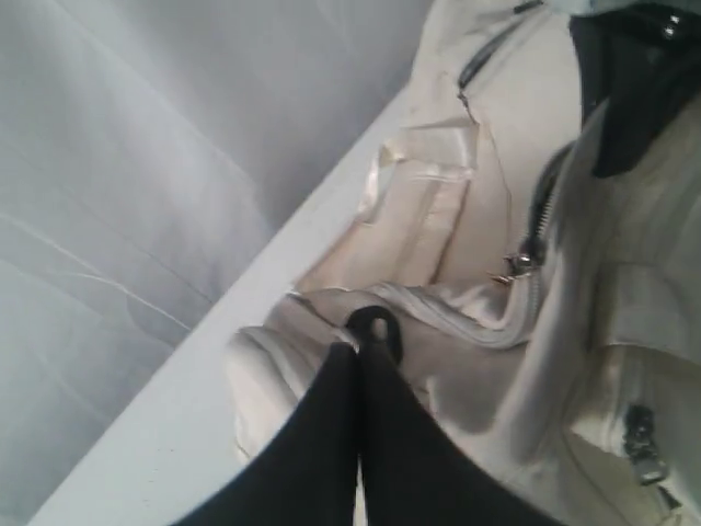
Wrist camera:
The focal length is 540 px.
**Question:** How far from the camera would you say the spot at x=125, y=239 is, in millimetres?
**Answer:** 677 millimeters

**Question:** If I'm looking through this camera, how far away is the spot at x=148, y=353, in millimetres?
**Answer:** 742 millimeters

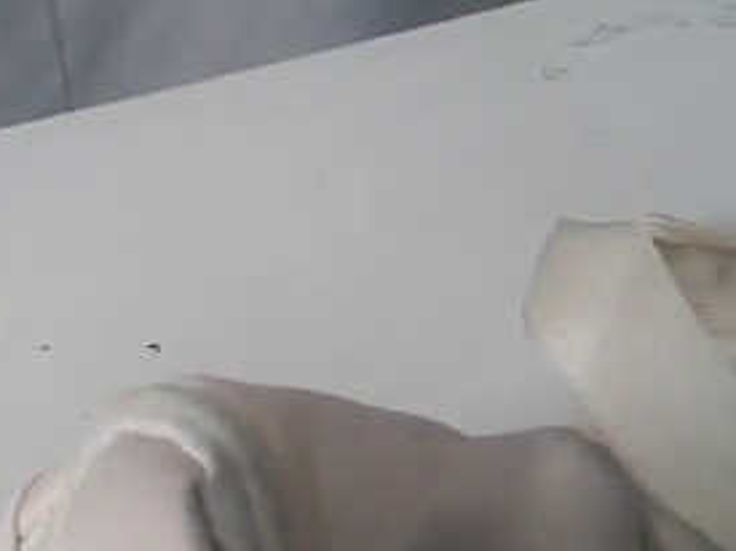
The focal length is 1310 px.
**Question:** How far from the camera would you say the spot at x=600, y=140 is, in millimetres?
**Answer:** 464 millimeters

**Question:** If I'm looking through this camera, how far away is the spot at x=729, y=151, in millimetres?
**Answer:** 461 millimeters

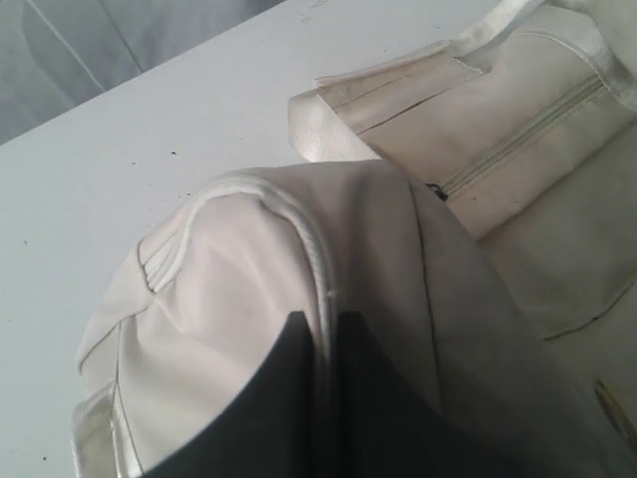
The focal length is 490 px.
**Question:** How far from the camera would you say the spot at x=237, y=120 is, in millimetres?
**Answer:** 411 millimeters

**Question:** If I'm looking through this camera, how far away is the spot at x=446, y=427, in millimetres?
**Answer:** 71 millimeters

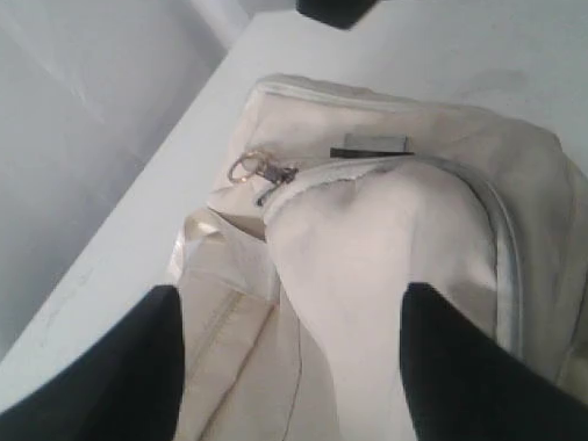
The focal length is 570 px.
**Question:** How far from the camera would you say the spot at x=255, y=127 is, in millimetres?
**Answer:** 383 millimeters

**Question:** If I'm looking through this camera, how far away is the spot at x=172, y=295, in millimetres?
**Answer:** 111 millimeters

